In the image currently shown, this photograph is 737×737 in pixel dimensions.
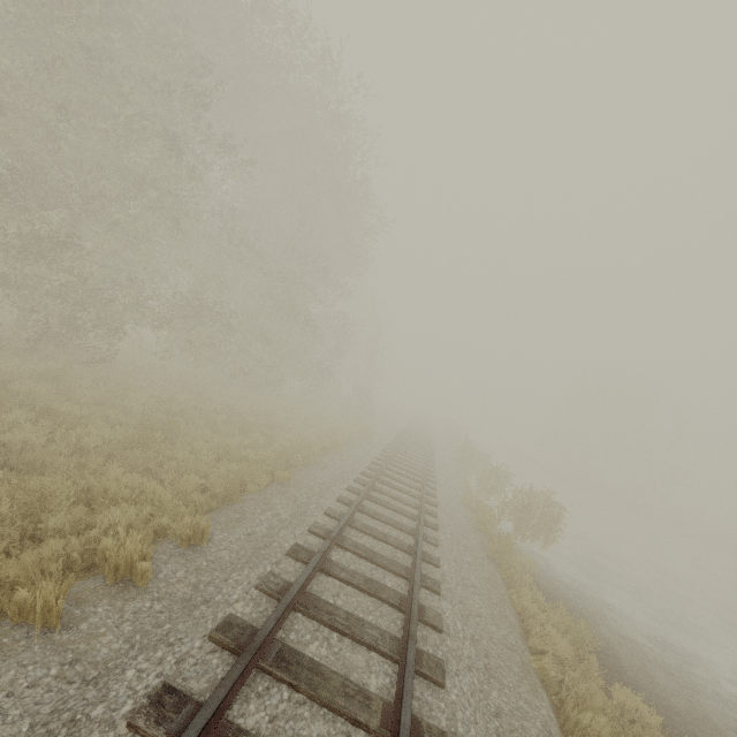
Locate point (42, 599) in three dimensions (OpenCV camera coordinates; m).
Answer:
(-2.94, 2.08, 3.32)

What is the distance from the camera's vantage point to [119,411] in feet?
33.0

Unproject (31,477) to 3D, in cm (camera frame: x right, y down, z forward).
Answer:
(-495, 160, 541)

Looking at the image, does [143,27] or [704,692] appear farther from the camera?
[143,27]

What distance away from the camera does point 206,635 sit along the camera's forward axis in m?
3.72

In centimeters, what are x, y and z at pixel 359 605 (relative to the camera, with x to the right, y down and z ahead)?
(-12, 328, 511)

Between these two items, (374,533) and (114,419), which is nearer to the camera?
(374,533)

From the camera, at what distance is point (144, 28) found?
1058 centimetres

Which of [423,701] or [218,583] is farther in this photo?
[218,583]

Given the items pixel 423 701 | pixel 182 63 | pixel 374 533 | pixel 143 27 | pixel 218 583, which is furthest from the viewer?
pixel 143 27

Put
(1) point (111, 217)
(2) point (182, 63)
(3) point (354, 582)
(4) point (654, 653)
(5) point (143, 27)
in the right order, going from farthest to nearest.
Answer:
(1) point (111, 217)
(5) point (143, 27)
(2) point (182, 63)
(4) point (654, 653)
(3) point (354, 582)

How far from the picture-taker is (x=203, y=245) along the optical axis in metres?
16.6

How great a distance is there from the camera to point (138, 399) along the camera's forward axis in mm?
11516

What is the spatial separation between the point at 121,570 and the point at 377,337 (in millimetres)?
32223

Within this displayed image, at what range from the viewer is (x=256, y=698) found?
10.7ft

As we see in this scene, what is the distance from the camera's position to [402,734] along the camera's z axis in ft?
10.5

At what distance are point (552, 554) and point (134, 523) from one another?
1386 cm

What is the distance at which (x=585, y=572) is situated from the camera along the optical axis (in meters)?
13.0

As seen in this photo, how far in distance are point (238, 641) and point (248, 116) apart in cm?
1949

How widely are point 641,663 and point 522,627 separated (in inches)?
128

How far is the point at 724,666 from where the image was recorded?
969cm
